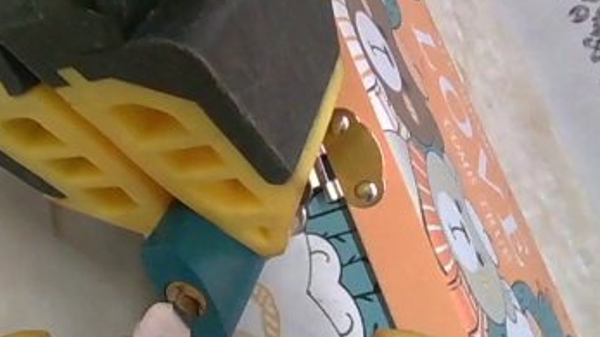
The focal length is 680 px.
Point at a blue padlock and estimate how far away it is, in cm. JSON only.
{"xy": [187, 253], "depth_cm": 11.9}
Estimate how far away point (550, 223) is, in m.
0.434
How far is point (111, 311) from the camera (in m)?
0.201
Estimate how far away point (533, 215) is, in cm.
42.4
